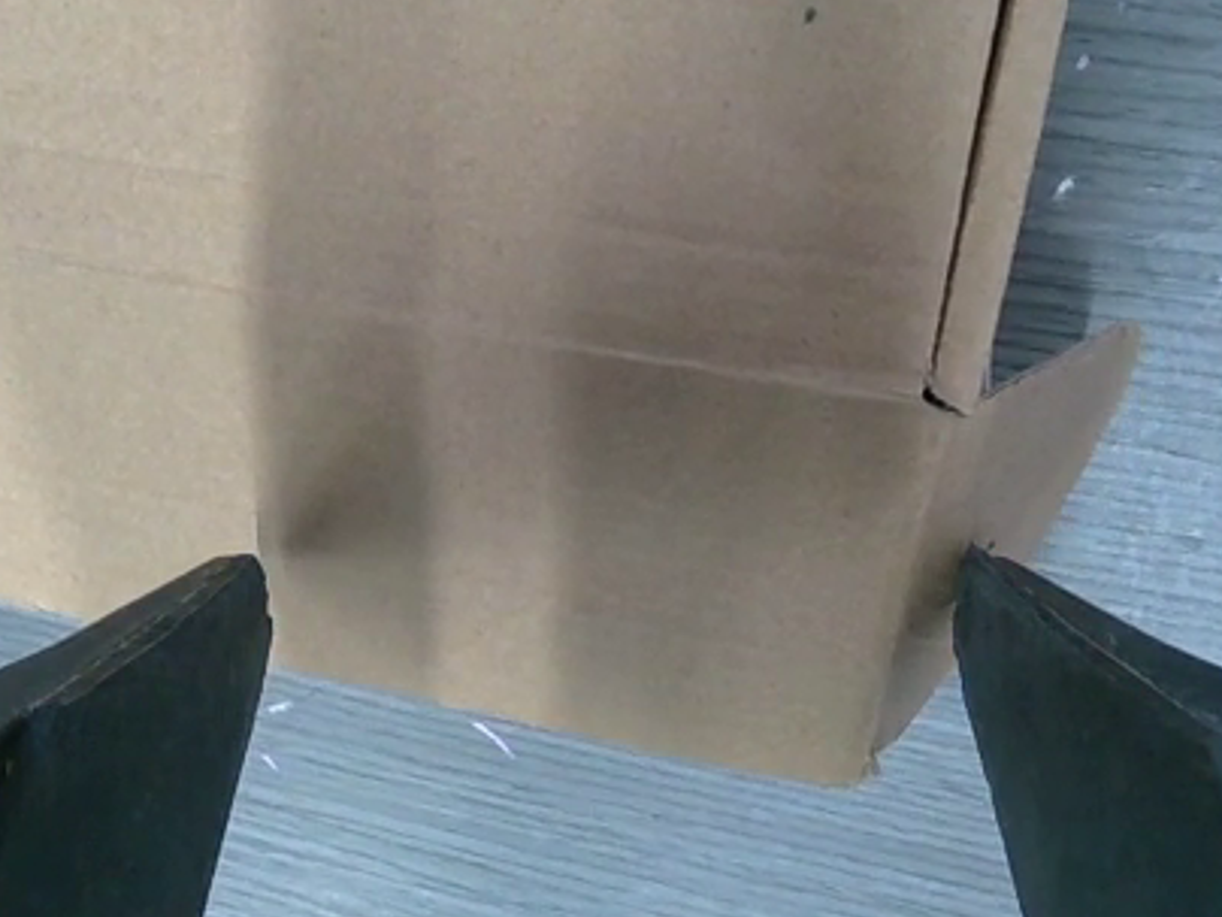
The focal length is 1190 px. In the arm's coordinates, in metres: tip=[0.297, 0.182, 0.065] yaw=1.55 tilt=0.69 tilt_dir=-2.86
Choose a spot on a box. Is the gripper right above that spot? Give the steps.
Box: at (428, 146)
Where the gripper would land: (598, 573)
Gap right in the picture ≈ -0.015 m
Gap up in the picture ≈ 0.053 m
Picture right, in the arm's axes = (cos(yaw), sin(yaw)) = (cos(1.55), sin(1.55)) = (0.021, 1.000)
Picture up, in the arm's axes = (-sin(yaw), cos(yaw)) = (-1.000, 0.021)
Move = gap right * picture right + gap up * picture up = -0.015 * (0.021, 1.000) + 0.053 * (-1.000, 0.021) = (-0.053, -0.014) m
Target = tip + move = (0.297, 0.182) + (-0.053, -0.014) = (0.244, 0.168) m
Length of the move = sqrt((-0.053)^2 + (-0.014)^2) = 0.055 m
Lined up (within 0.02 m)? 0.055 >= 0.02, so no
